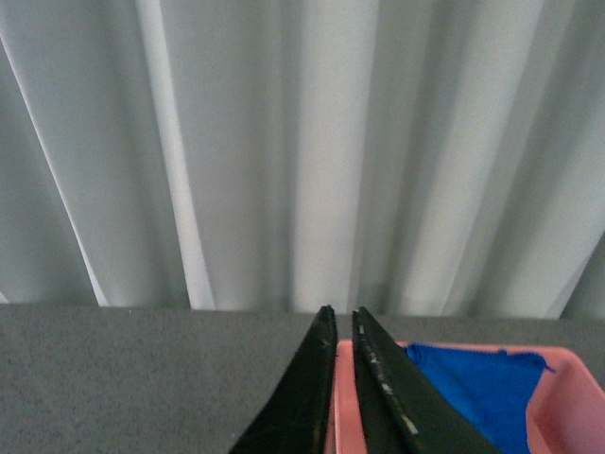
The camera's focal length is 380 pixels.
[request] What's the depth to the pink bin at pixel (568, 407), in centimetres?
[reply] 37.6
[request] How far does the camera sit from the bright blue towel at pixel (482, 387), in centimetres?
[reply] 37.9
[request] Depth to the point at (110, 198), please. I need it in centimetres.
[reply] 48.0
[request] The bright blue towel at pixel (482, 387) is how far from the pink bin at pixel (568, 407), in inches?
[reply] 3.5
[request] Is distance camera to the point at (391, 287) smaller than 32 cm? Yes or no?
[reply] no
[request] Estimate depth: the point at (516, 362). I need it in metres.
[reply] 0.369
